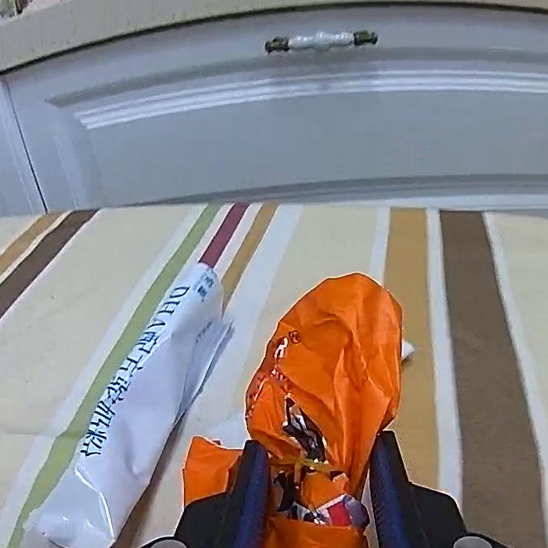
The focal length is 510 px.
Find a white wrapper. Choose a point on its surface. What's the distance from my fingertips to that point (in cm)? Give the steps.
Where the fingertips would meet: pixel (322, 470), depth ≈ 12.9 cm
White wrapper: pixel (161, 375), depth ≈ 18.1 cm
Forward = object depth - fingertip depth = 18.1 - 12.9 = 5.2 cm
Right of the fingertips ≈ -5.9 cm
Down from the fingertips ≈ -1.9 cm
Distance = √(forward² + right² + down²) = √(5.2² + (-5.9)² + (-1.9)²) = 8.1 cm
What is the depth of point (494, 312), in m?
0.236
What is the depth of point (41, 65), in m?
0.477
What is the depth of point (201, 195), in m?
0.599
